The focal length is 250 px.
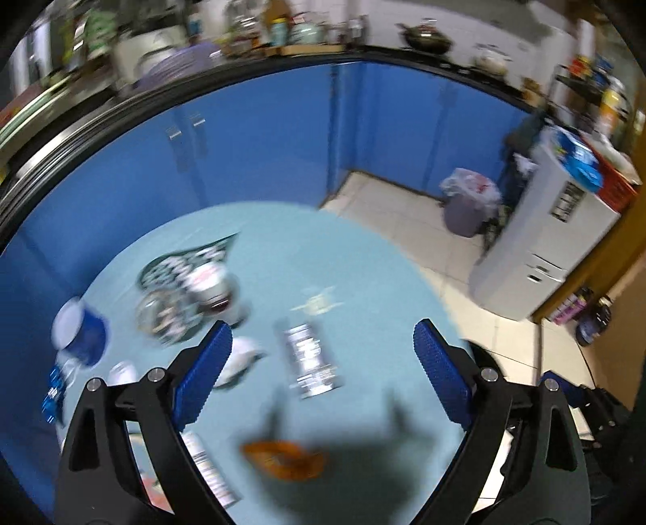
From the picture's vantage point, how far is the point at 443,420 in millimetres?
182

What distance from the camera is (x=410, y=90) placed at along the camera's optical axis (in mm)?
1004

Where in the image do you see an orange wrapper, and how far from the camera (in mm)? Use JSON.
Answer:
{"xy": [287, 458], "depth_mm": 158}

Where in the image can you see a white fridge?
(545, 242)

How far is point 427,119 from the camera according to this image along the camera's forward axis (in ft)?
3.534

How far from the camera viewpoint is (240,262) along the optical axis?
307 millimetres

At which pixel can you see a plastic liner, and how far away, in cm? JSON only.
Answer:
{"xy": [464, 182], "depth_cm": 105.5}

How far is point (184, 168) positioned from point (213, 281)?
1.267ft

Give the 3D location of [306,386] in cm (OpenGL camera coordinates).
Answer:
(-1.5, -11.9, -21.1)

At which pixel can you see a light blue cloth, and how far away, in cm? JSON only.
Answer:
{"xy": [363, 283], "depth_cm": 28.8}

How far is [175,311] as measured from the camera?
0.835ft

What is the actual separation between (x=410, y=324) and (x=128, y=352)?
13.11 inches

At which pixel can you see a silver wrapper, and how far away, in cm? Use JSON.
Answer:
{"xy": [311, 360], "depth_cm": 22.8}

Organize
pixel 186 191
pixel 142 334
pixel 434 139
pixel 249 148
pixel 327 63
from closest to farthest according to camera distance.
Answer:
pixel 142 334, pixel 186 191, pixel 249 148, pixel 327 63, pixel 434 139

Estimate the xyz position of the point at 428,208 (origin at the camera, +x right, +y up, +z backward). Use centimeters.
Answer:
(63.2, 29.9, -136.7)

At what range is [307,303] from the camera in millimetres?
270

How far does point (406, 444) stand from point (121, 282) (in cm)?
41.3

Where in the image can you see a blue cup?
(81, 331)

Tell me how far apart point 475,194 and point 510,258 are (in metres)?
0.417

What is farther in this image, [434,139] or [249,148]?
[434,139]

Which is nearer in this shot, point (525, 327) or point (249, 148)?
point (249, 148)

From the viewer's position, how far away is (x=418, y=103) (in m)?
1.038

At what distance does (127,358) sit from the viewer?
20.8 cm
